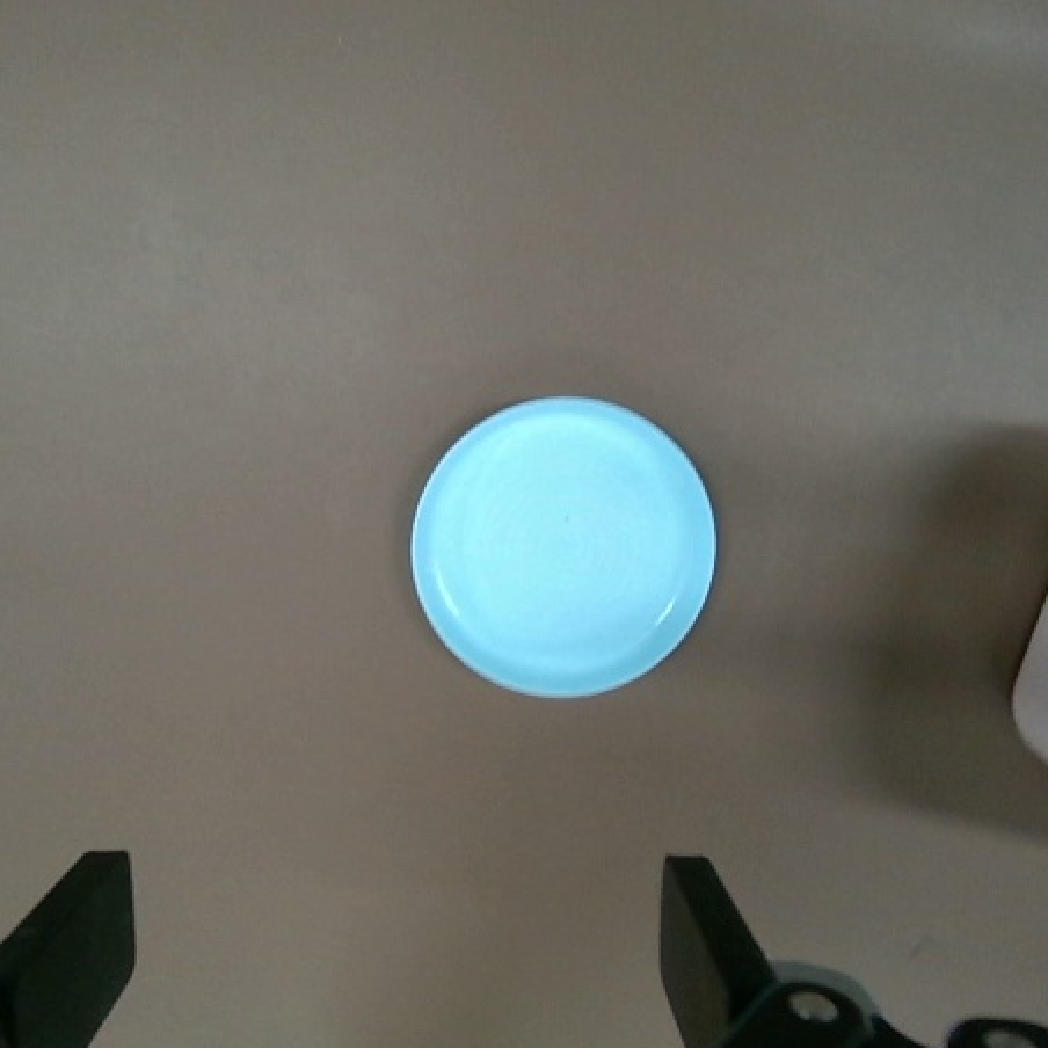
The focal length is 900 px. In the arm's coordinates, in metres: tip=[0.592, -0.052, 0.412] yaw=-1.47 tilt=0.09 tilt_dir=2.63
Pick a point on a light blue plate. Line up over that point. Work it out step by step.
Light blue plate: at (566, 546)
Spot straight below the gripper: (471, 557)
Error right in the image ≈ 0.061 m
Error up in the image ≈ 0.007 m
Image right, in the arm's axes = (cos(yaw), sin(yaw)) = (cos(-1.47), sin(-1.47)) = (0.101, -0.995)
Image up, in the arm's axes = (-sin(yaw), cos(yaw)) = (0.995, 0.101)
Move = error right × image right + error up × image up = 0.061 × (0.101, -0.995) + 0.007 × (0.995, 0.101) = (0.013, -0.060) m
New position = tip + move = (0.592, -0.052) + (0.013, -0.060) = (0.605, -0.112) m
Length of the move = √(0.013² + (-0.060)²) = 0.061 m
Already lined up (within 0.02 m)? 0.061 ≥ 0.02, so no
